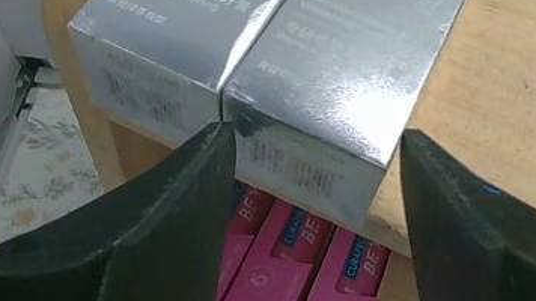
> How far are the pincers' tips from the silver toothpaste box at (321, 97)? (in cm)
1.4
